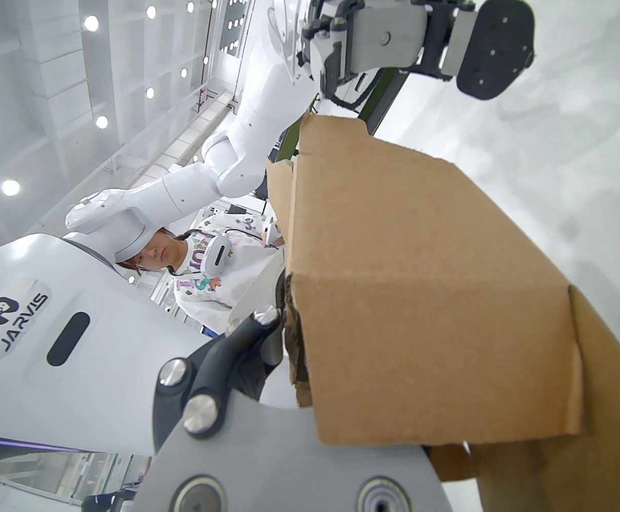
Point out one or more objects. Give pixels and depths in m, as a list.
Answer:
- carton (418,302): 0.064 m

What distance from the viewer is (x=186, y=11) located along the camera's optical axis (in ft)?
14.35

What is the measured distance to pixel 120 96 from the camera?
13.303 ft

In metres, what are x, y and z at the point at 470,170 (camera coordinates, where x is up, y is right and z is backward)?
(0.099, 0.185, -0.269)

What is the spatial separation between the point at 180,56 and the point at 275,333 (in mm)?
7107

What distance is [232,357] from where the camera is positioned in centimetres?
7.4

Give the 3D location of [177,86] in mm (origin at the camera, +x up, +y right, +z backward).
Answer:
(3970, -3108, -5234)

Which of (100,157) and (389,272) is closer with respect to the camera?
(389,272)

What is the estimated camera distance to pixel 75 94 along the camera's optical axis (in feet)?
11.35

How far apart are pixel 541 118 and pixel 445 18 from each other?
5.39 inches

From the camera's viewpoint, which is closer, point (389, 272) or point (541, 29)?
point (389, 272)

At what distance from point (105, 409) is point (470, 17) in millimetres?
550

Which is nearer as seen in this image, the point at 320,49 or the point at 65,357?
the point at 320,49

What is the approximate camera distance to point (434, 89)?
1.196 ft

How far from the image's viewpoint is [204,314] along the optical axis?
85.6 centimetres

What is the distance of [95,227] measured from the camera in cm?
43.1

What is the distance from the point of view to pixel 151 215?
484 mm

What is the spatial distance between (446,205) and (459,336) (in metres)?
0.05
